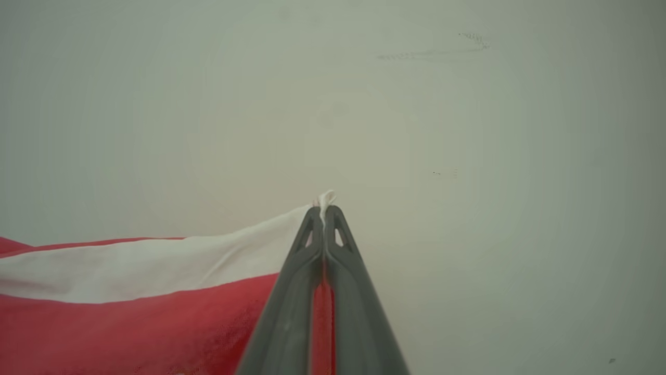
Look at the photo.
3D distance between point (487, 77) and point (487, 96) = 1.8 cm.
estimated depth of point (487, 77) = 24.4 cm.
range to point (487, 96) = 24.3 cm.
